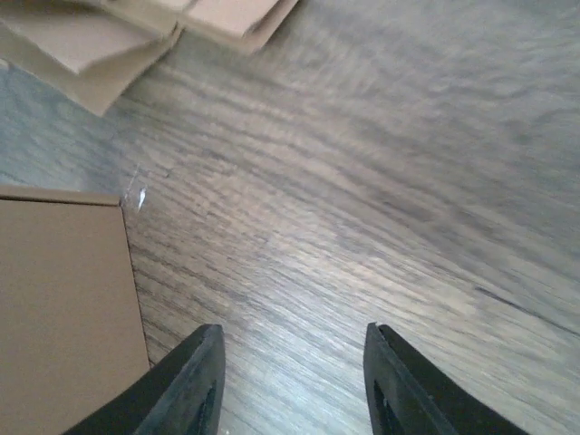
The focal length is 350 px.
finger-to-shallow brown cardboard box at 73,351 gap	118 mm.
